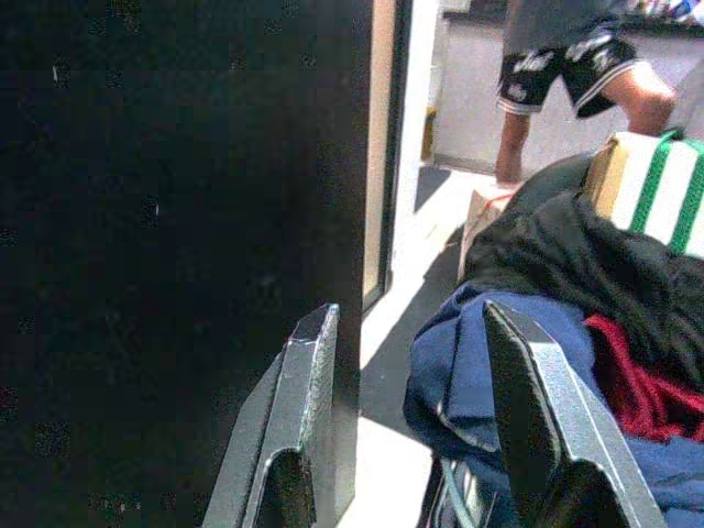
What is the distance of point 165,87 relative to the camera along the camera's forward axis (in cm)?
23.5

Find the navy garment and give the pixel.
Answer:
(484, 364)

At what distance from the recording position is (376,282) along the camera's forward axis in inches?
50.34

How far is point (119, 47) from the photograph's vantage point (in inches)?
8.15

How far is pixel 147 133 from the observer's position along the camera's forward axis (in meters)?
0.231

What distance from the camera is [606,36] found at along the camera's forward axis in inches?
46.29

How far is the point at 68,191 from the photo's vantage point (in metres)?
0.202

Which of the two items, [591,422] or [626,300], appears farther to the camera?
[626,300]

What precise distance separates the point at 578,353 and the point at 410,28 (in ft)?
3.084

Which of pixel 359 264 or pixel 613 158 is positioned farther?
pixel 359 264

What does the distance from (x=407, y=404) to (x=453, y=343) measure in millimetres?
77

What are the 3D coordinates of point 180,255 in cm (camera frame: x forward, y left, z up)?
(27.2, 10.7, 0.4)

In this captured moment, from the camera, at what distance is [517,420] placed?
0.085m

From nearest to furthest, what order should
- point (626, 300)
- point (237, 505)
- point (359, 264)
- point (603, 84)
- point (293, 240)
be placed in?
1. point (237, 505)
2. point (626, 300)
3. point (293, 240)
4. point (359, 264)
5. point (603, 84)

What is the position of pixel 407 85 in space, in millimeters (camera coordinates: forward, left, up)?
(1080, -122, 428)

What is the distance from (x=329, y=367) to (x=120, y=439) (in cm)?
23.5

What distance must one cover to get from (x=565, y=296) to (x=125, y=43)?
33.0cm

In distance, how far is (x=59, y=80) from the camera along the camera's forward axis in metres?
0.187
